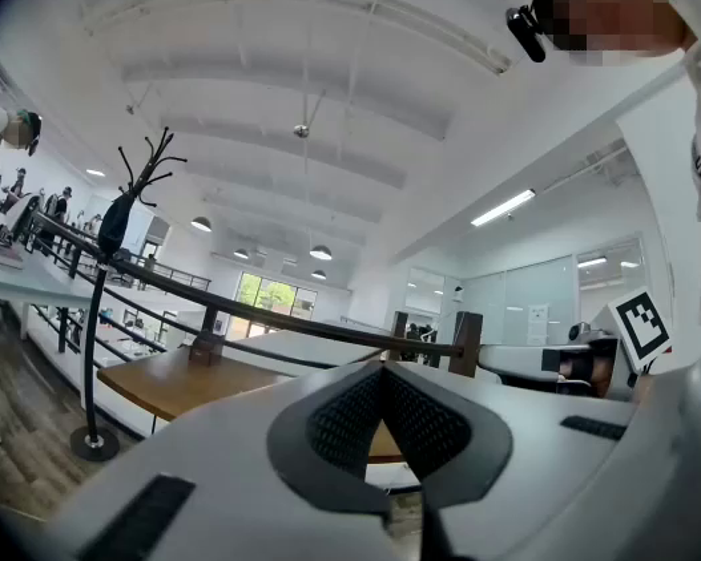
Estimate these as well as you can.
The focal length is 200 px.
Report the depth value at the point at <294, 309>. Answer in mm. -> It's about 7629 mm away.
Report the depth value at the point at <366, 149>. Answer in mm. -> It's about 3057 mm away.
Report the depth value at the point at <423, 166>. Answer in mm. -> It's about 2784 mm away.
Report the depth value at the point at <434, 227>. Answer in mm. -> It's about 2077 mm away.
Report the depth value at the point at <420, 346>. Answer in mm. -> It's about 1212 mm away.
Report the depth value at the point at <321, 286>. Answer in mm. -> It's about 7645 mm away.
